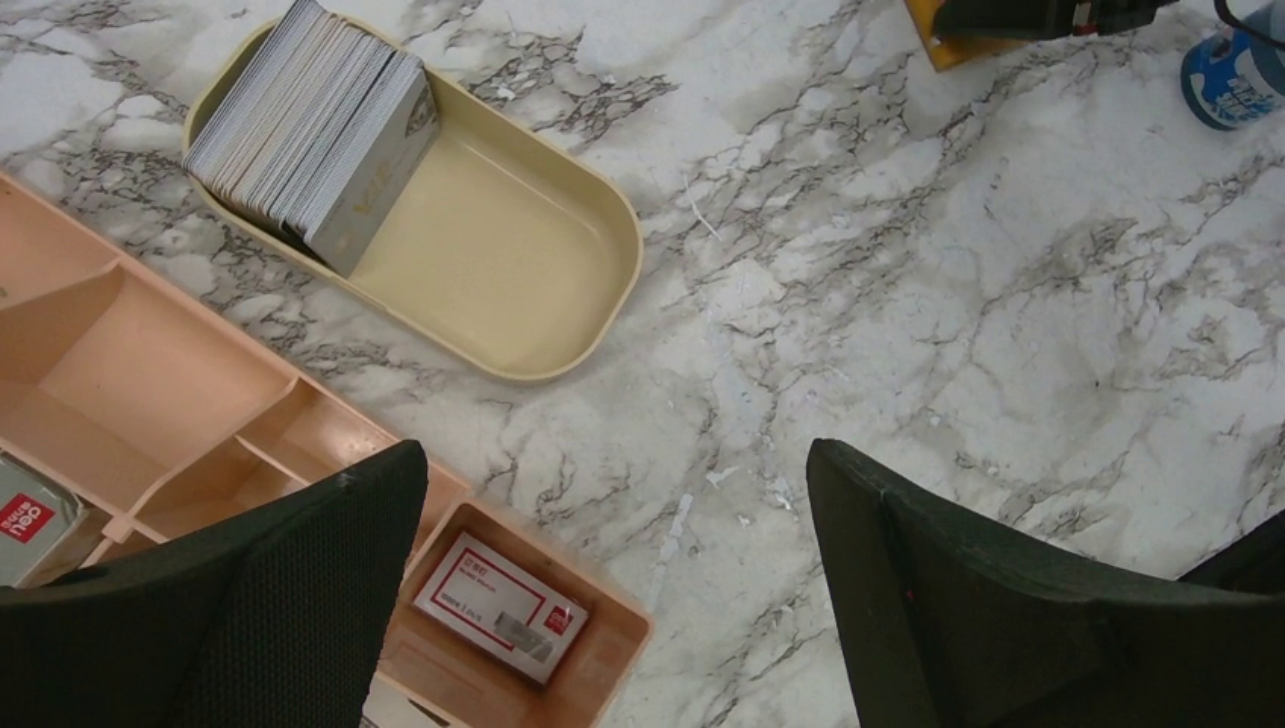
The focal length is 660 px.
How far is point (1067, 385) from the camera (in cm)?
38.9
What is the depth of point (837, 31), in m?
0.381
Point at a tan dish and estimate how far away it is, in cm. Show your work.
Position in the image: (502, 258)
Opposite edges: (371, 302), (488, 108)
Span in pixels = √((488 − 371)² + (302 − 108)²) = 227 px
True span ≈ 10.4 cm
Distance = focal length × true span ÷ span in pixels = 660 × 10.4 ÷ 227 = 30.2 cm
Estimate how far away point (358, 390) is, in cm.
30.2
